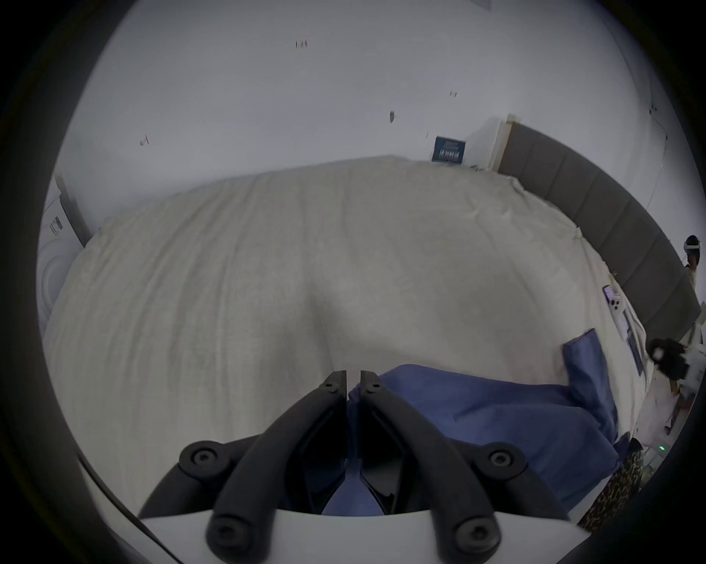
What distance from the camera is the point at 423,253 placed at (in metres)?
0.347

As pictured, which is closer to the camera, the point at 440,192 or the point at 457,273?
the point at 457,273

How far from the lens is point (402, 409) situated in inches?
2.81

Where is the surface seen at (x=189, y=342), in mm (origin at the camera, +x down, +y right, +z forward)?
(79, -219, 214)

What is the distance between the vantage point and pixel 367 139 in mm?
691

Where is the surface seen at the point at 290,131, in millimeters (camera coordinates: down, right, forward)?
(-548, -229, 601)

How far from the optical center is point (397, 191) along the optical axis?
508mm

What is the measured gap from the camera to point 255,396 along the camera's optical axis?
187 mm

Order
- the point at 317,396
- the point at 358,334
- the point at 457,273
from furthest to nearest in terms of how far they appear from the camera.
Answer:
1. the point at 457,273
2. the point at 358,334
3. the point at 317,396

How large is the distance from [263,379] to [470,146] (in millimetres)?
1177

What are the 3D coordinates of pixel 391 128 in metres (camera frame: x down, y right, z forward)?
(-0.613, 0.152, 0.673)

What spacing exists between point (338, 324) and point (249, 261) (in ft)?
0.605

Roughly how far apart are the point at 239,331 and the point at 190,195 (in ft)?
2.017

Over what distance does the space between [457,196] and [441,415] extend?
0.553 meters

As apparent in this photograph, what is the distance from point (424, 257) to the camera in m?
0.340

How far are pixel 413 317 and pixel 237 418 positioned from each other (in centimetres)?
24.4

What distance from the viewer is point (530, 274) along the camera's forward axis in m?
0.331

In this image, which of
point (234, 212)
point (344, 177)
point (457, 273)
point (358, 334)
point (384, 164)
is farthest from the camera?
point (384, 164)

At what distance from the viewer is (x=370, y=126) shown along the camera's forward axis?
0.655 metres

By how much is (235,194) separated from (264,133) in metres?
0.298

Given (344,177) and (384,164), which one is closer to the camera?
(344,177)

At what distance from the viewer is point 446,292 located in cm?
29.4

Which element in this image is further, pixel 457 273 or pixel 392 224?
pixel 392 224
